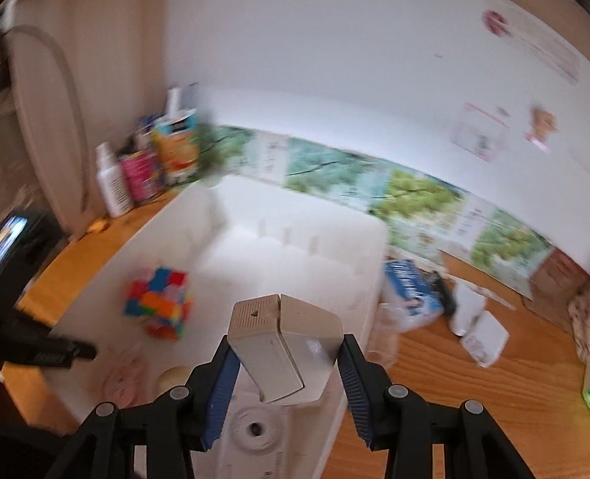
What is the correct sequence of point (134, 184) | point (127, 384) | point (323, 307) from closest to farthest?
point (127, 384)
point (323, 307)
point (134, 184)

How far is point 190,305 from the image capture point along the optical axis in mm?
277

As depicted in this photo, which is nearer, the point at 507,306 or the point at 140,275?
the point at 140,275

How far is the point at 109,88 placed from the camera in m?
0.296

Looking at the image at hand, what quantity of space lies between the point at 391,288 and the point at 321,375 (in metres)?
0.202

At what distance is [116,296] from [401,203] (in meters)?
0.424

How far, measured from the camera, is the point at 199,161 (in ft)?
1.551

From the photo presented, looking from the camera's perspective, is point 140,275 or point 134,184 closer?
point 140,275

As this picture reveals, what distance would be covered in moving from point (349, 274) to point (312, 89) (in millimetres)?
278

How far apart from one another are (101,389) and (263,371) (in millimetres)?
212

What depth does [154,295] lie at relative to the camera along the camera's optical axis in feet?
0.716

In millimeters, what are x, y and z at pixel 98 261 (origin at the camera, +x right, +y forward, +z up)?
(-296, 319, -23)

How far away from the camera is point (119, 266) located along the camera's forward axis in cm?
21.9

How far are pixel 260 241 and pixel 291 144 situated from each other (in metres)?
0.180

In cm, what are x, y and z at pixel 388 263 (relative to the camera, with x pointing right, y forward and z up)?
(11.6, 31.5, -2.8)

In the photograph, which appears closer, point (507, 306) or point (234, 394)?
point (234, 394)

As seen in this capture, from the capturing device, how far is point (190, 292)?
0.959 feet

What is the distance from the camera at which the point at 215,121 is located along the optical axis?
44.7 centimetres

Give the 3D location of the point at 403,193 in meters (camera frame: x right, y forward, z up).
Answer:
(0.176, 0.403, 0.079)

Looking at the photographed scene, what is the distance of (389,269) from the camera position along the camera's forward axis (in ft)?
1.009

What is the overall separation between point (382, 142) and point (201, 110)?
330 millimetres

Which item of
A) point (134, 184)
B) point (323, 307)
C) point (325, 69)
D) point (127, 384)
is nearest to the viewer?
point (127, 384)

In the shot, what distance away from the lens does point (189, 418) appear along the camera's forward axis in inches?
2.39
